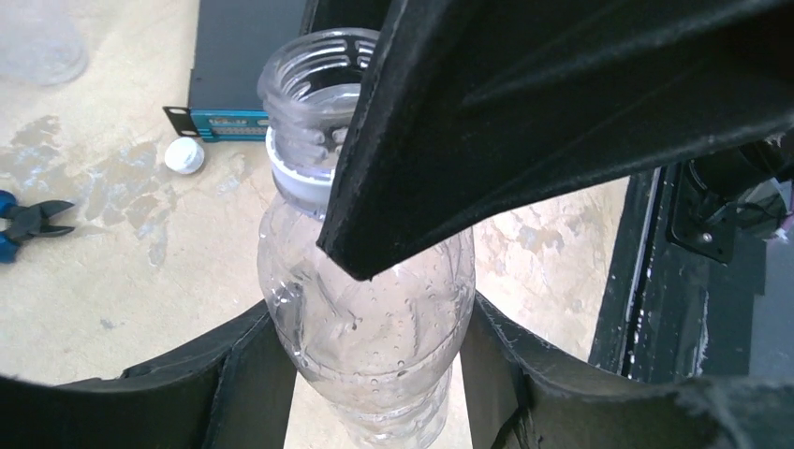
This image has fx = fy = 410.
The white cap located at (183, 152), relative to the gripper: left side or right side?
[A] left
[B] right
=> [A] left
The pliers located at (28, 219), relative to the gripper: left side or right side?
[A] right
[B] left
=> [B] left
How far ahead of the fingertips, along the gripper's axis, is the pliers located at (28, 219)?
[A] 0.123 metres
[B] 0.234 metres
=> [A] 0.123 metres
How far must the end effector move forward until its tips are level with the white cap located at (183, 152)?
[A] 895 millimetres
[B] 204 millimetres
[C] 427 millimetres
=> [B] 204 millimetres
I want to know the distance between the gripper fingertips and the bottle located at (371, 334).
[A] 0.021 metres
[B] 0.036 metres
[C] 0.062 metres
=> [C] 0.062 metres
